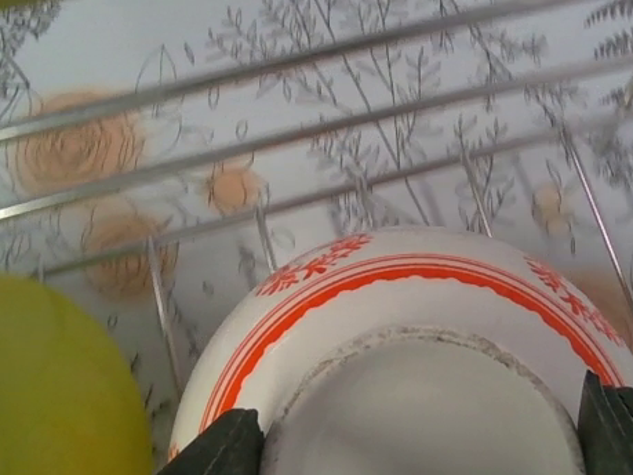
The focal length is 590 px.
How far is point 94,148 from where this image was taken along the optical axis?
0.204 m

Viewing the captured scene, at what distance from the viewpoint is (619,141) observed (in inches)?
7.27

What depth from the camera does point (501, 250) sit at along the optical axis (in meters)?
0.120

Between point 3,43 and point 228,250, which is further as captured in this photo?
point 3,43

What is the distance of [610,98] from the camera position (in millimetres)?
189

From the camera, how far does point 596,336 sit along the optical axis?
0.109 m

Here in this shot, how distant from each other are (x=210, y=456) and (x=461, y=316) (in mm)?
49

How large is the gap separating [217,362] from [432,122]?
0.113 metres

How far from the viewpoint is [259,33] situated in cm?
20.8

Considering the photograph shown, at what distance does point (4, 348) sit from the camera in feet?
0.426

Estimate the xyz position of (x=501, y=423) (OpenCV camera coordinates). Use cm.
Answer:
(2.8, 2.8, 8.6)

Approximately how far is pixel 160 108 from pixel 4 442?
118mm

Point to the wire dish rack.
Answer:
[362,47]

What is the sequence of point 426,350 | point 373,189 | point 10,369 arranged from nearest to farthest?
point 426,350 < point 10,369 < point 373,189

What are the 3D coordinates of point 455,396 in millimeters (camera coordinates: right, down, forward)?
(21, 24, 87)

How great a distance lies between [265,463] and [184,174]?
0.127m

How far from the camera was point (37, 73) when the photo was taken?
21.3cm

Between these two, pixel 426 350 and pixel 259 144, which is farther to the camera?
pixel 259 144
